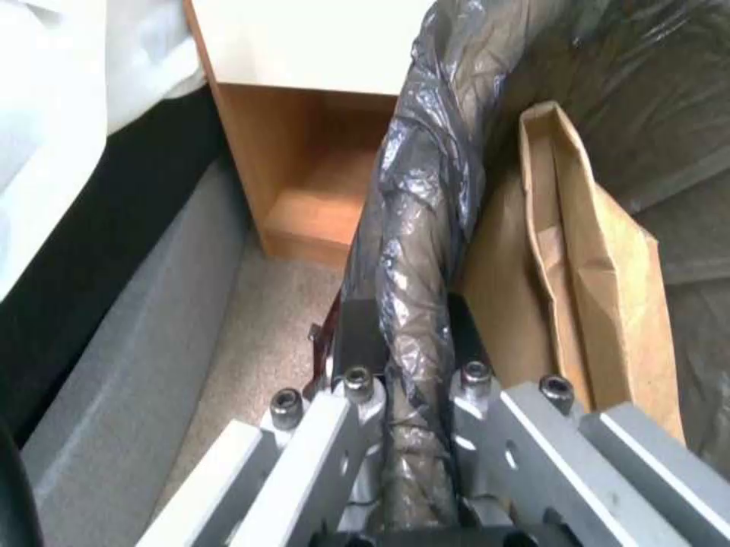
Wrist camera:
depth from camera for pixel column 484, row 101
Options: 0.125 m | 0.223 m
0.125 m
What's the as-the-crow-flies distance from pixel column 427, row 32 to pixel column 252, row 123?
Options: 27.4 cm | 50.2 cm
50.2 cm
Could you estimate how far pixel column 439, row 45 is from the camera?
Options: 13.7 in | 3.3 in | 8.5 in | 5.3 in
5.3 in
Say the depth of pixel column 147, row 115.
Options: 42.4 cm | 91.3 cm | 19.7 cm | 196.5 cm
42.4 cm
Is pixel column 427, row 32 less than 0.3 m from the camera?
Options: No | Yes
Yes
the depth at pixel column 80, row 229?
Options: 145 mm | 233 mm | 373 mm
373 mm
